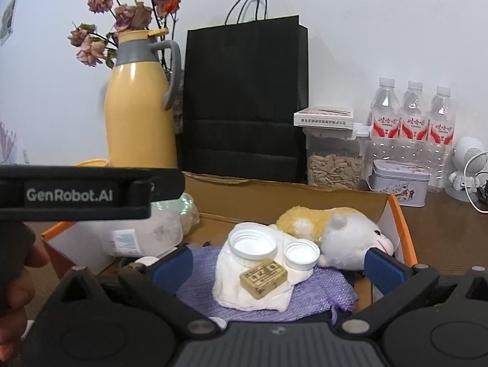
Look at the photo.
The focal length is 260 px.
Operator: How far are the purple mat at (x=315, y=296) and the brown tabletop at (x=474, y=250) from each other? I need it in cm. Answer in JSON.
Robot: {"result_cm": 27.3}
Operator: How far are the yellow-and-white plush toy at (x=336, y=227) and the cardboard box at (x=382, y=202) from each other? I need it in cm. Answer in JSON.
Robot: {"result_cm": 12.2}
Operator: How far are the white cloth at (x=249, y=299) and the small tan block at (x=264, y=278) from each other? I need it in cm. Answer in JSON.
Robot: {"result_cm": 2.0}
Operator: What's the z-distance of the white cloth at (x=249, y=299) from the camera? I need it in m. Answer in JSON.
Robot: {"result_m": 0.180}
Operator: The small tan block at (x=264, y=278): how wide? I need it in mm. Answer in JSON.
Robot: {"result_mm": 23}
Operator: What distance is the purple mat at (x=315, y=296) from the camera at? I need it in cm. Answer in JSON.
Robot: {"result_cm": 18.8}
